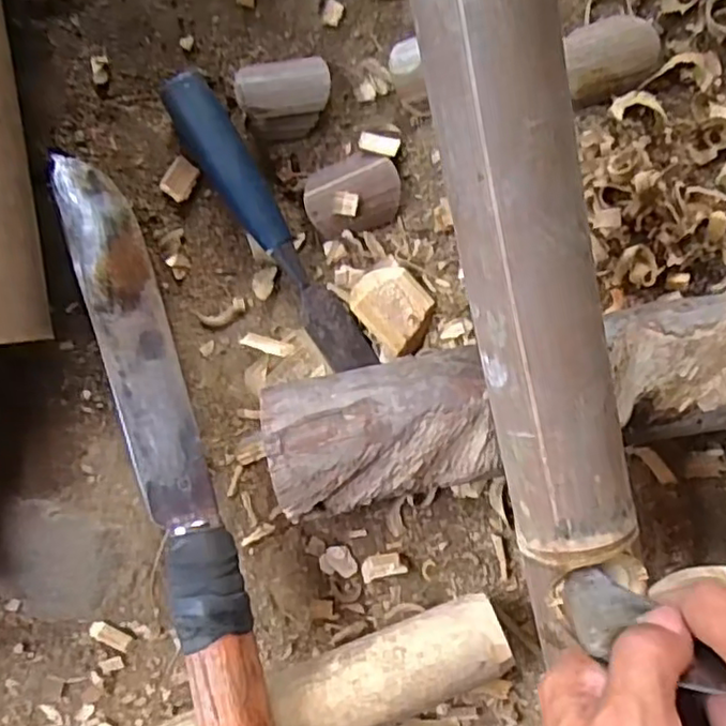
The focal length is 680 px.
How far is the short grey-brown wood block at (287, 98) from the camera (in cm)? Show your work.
Edges: (233, 86), (331, 86)
Real size ~ 5.3 cm
Size in the image = 331 - 233 = 98 px
Depth = focal length * real size / size in the image = 680 * 5.3 / 98 = 36.8 cm
